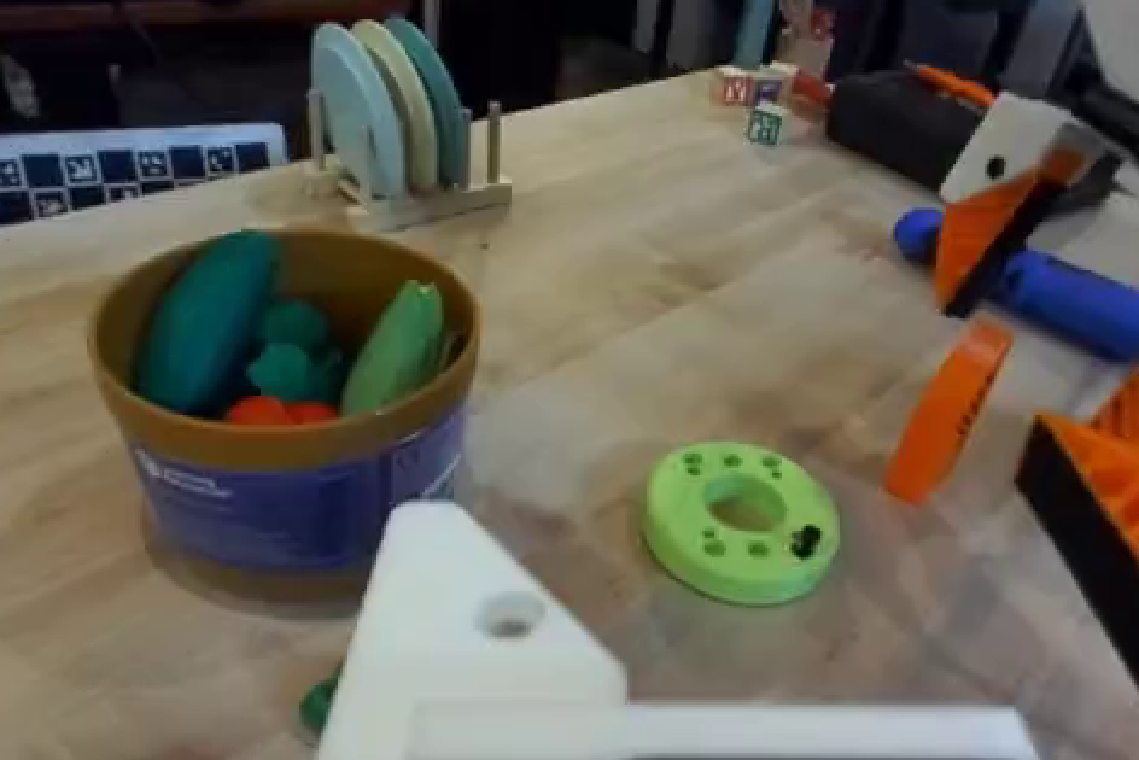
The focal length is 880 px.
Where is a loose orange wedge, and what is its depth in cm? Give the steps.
Position in the image: (947, 411)
Endpoints: (901, 500), (990, 321)
Span in pixels = √((990 - 901)² + (500 - 321)²) = 200 px
Actual span ≈ 9.7 cm
Distance from the camera = focal length · actual span / span in pixels = 880 · 9.7 / 200 = 42.7 cm
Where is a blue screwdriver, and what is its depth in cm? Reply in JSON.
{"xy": [1053, 290], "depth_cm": 59.2}
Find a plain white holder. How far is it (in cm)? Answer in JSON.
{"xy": [459, 652], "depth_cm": 10.3}
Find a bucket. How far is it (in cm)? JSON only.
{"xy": [290, 474], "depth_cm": 28.4}
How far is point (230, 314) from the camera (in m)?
0.339
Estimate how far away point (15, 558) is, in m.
0.339
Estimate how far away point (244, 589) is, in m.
0.331
